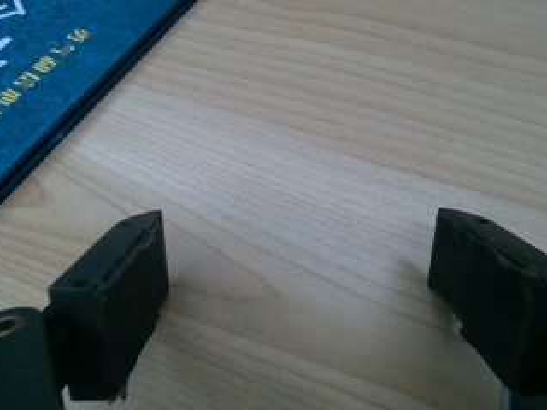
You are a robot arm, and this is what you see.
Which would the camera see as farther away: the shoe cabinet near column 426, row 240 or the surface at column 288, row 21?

shoe cabinet not found

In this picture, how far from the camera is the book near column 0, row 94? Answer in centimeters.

13.9

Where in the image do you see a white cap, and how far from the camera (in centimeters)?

not in frame

